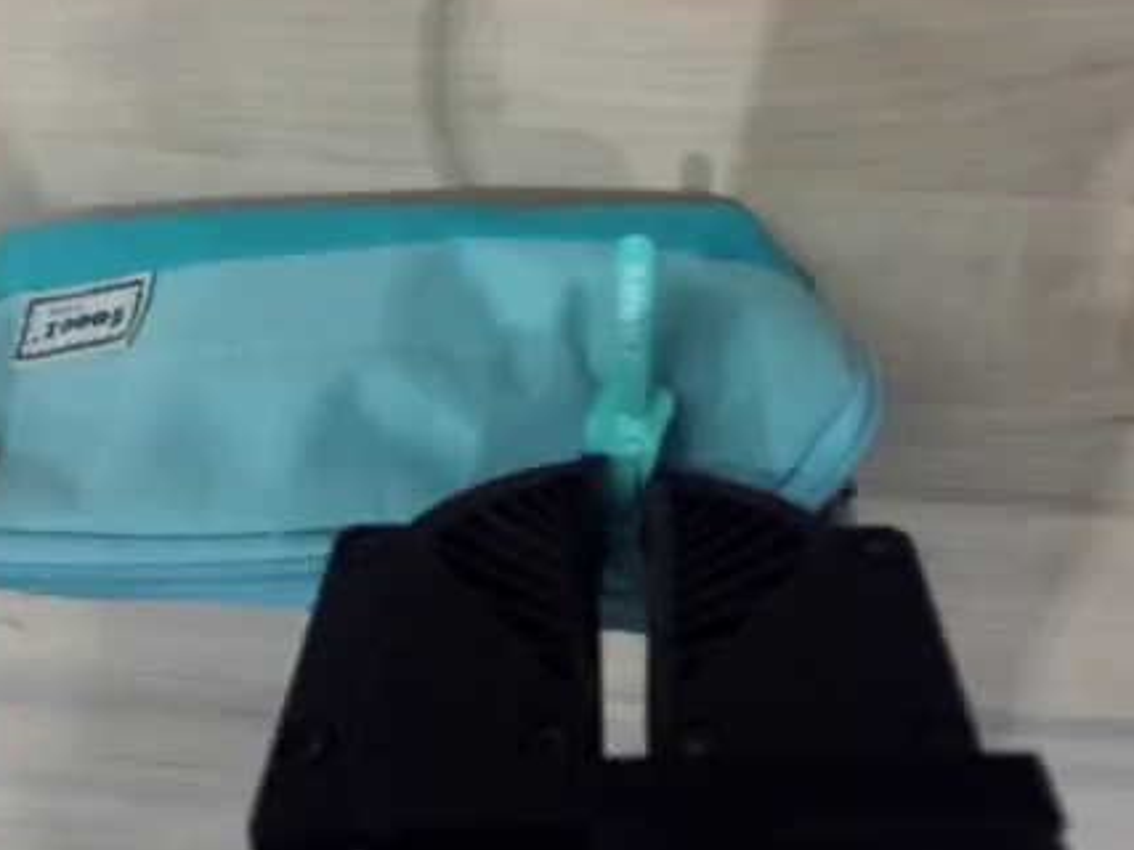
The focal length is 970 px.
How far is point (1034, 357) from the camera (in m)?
0.263
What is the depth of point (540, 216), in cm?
23.7
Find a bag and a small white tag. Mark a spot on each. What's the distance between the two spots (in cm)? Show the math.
Bag: pixel (245, 375), depth ≈ 21.7 cm
Small white tag: pixel (81, 320), depth ≈ 23.2 cm
Difference across the image ≈ 4.7 cm
Depth difference = 23.2 - 21.7 = 1.5 cm
Distance = √(difference across the image² + depth difference²) = √(4.7² + 1.5²) = 4.9 cm
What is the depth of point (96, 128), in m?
0.253
